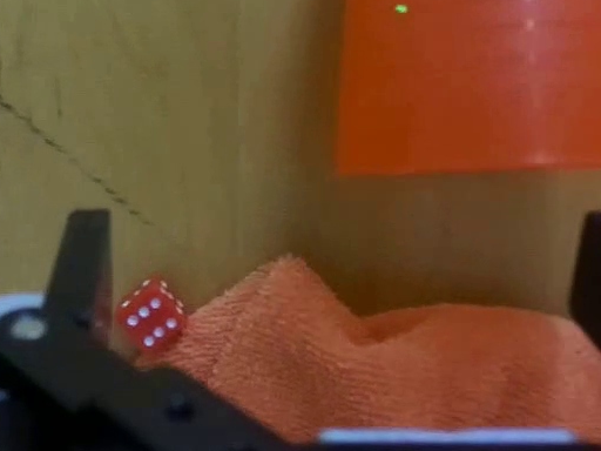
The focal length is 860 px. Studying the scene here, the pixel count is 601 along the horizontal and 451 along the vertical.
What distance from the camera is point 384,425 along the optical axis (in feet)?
0.712

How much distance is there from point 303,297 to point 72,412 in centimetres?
13.9

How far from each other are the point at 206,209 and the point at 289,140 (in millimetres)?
31

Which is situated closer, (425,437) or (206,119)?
(425,437)

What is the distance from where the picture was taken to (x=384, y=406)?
0.217 metres

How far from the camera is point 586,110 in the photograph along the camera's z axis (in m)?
0.179

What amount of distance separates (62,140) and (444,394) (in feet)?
0.404

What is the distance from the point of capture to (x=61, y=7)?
0.235 metres

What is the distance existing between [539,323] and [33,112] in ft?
0.497

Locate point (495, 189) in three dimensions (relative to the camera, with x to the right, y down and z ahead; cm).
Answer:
(5.5, -1.1, 25.6)

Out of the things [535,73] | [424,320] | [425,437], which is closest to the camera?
[425,437]

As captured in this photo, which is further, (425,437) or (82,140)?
(82,140)

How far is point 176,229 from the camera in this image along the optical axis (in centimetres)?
24.9

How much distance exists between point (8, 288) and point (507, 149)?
0.148m

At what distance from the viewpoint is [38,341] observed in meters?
0.110

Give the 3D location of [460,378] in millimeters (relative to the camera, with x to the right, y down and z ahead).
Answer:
(39, 38, 225)

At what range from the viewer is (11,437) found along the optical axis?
114mm

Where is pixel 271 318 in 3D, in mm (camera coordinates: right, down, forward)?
(-8, 24, 230)

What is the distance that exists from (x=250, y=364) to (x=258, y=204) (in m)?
0.046

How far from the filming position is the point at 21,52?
0.773 ft

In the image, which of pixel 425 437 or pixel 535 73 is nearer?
pixel 425 437

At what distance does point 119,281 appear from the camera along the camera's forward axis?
9.83 inches

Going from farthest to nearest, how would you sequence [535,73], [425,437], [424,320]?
[424,320] > [535,73] > [425,437]
